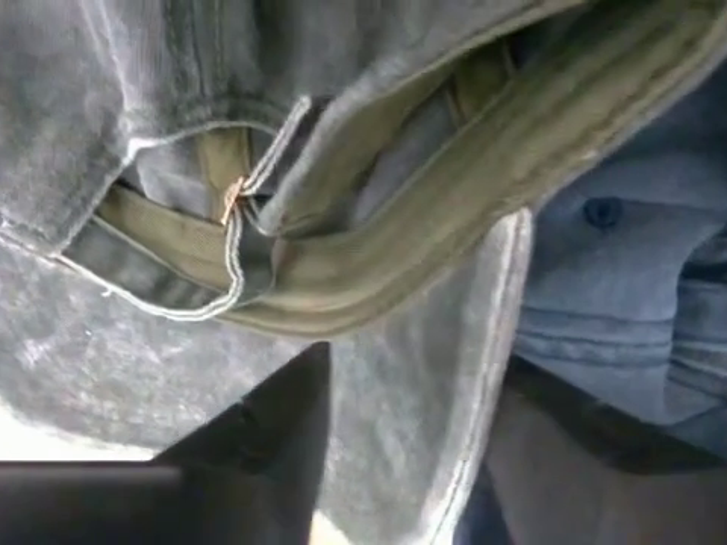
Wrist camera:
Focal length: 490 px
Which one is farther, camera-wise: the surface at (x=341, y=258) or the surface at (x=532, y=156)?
the surface at (x=341, y=258)
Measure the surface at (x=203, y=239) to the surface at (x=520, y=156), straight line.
0.099 m
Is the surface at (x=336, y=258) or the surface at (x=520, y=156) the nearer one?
the surface at (x=520, y=156)
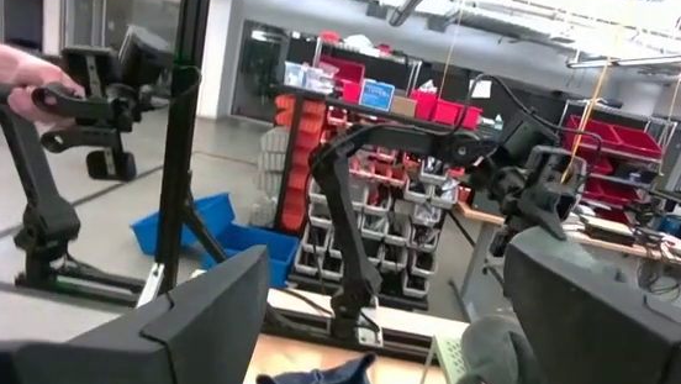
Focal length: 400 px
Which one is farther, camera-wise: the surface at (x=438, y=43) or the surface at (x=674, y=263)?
the surface at (x=438, y=43)
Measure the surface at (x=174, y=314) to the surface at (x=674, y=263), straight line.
3.193 m
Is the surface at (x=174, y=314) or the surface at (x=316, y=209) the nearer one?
the surface at (x=174, y=314)
